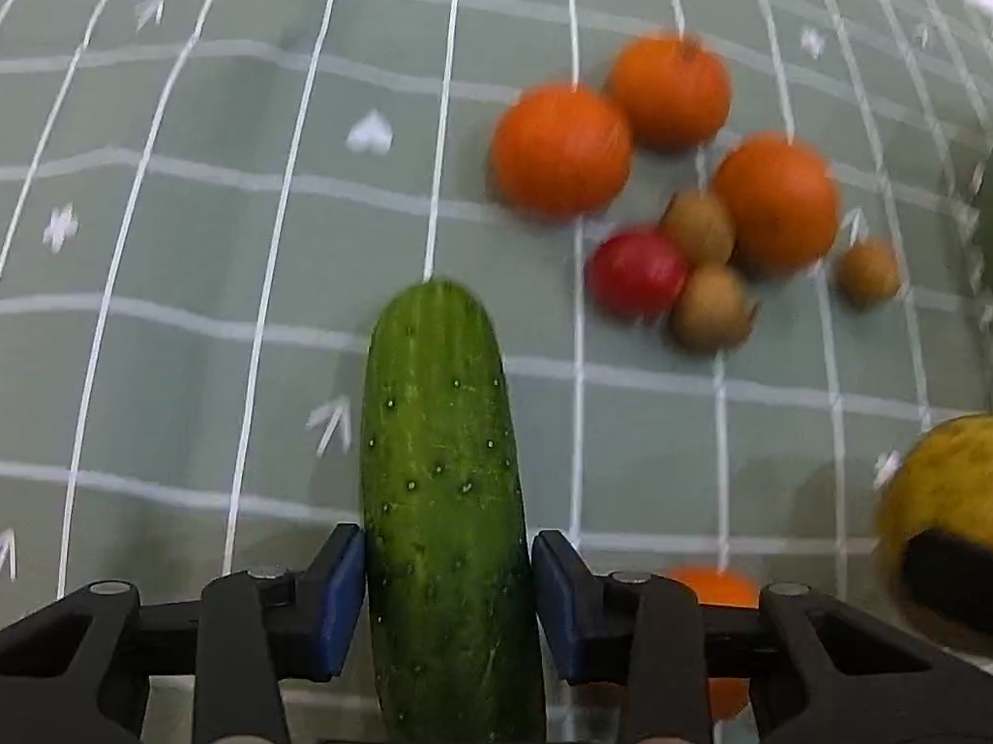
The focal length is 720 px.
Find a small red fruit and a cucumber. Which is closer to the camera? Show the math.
Small red fruit: pixel (638, 270), depth ≈ 20.7 cm
Cucumber: pixel (450, 580), depth ≈ 13.7 cm
Compare the depths: 13.7 < 20.7
Closer: cucumber
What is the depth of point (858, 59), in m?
0.289
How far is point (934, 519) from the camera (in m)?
0.140
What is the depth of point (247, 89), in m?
0.227
